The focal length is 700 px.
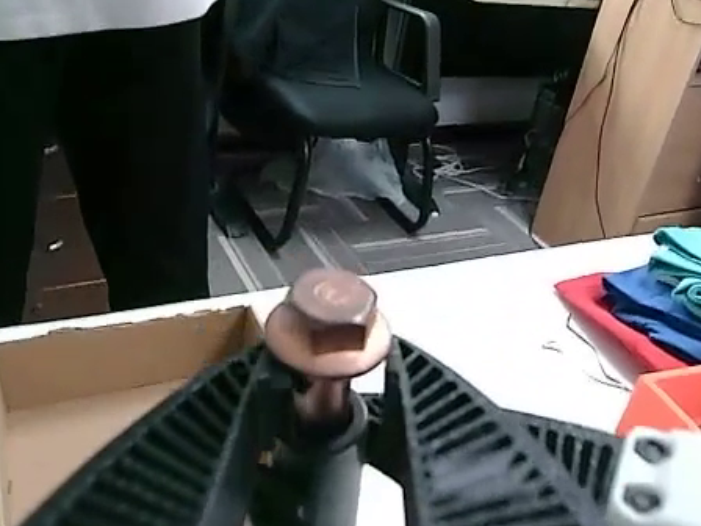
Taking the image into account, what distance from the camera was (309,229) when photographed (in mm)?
1854

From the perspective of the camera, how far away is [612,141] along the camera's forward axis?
1.776 meters

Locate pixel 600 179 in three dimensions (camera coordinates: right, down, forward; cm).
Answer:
(64.0, -21.5, 182.7)

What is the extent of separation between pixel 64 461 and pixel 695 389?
37.8 cm

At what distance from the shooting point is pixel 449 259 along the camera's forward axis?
6.030ft

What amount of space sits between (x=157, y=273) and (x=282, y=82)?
0.864 m

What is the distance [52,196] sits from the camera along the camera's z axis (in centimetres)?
113.3

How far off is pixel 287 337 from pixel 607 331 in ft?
1.551

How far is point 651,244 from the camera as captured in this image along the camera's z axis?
2.249 feet

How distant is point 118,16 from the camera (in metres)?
0.734

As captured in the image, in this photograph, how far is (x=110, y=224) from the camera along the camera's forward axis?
938 mm

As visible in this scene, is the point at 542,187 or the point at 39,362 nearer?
the point at 39,362

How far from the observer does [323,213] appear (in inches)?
76.13

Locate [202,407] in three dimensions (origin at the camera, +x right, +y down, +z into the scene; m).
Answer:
(-0.022, 0.022, 0.107)

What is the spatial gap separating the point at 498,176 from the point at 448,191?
0.791 ft

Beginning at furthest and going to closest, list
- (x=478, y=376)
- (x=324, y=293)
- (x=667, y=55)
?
(x=667, y=55) → (x=478, y=376) → (x=324, y=293)

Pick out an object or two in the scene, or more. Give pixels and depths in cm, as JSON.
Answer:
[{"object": "bolt", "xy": [319, 320], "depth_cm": 10.8}]

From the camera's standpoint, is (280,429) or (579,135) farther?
(579,135)
